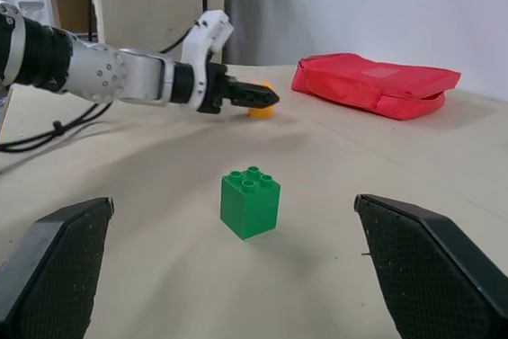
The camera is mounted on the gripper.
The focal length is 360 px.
the green cube est. width (mm) = 44
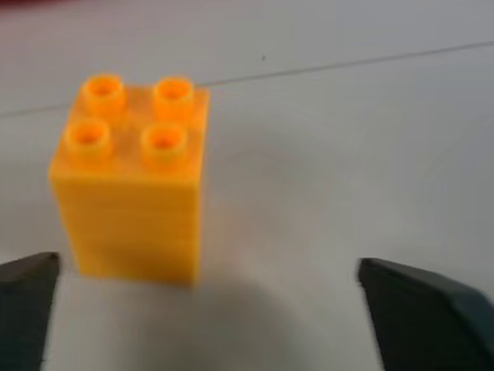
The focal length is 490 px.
the orange-yellow cube est. width (mm) = 34
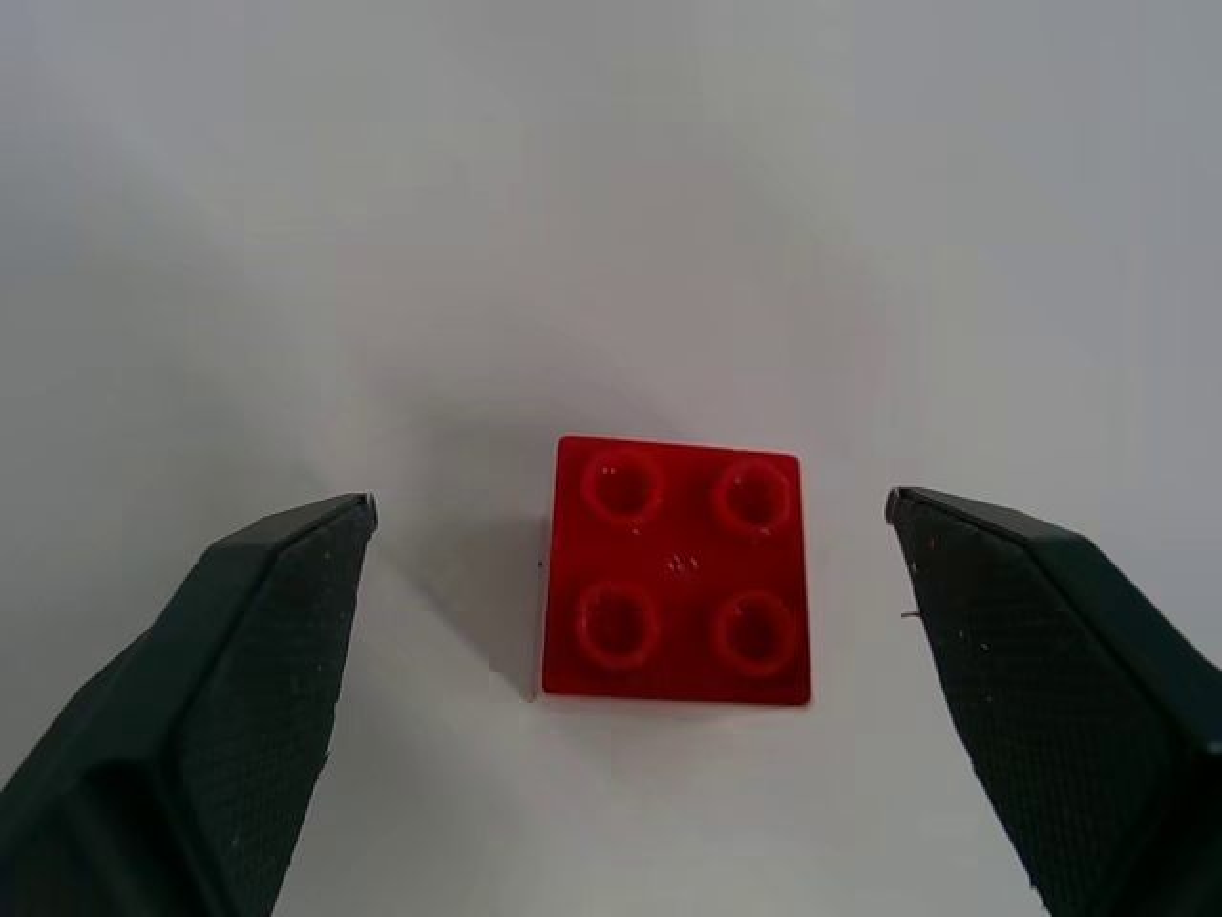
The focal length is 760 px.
the red cube est. width (mm) = 33
